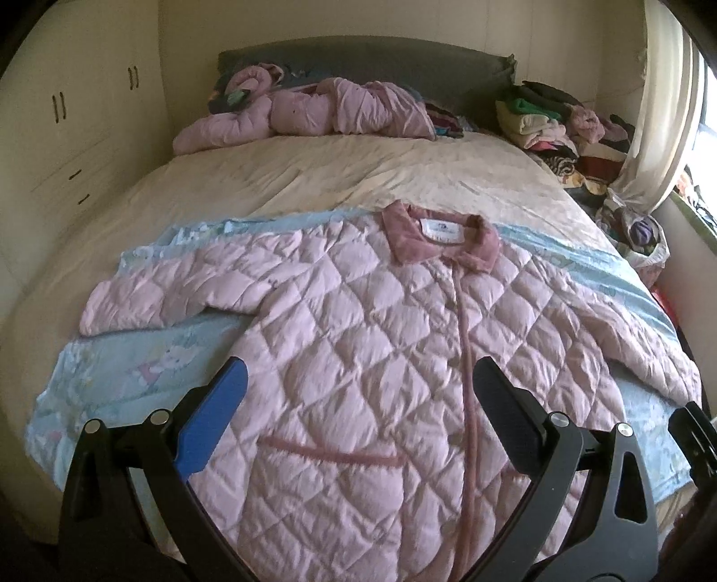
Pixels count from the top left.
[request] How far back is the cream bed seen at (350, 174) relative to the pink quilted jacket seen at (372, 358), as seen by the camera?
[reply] 480 millimeters
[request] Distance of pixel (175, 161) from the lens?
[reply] 1065 millimeters
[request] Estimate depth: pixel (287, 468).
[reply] 221 millimeters
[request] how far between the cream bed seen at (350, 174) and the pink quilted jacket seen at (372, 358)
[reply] 648 millimeters
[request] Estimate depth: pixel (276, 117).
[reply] 1137 millimeters
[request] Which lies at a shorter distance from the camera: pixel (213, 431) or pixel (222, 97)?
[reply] pixel (213, 431)
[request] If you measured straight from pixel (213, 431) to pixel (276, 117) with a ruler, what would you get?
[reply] 1433 millimeters
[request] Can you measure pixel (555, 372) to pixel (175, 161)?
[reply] 1614 millimeters
